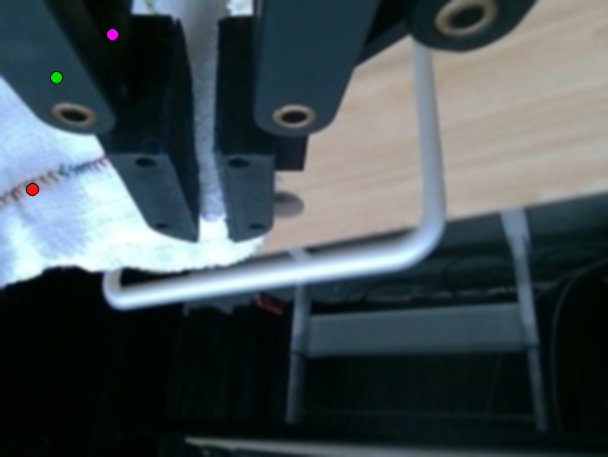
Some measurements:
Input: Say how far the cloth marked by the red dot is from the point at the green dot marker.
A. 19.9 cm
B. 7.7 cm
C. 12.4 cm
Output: B
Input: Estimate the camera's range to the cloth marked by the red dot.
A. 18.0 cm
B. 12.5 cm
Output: B
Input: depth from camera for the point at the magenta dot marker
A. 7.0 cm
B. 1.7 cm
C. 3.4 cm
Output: A
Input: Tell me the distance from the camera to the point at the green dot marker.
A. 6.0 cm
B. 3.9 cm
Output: A
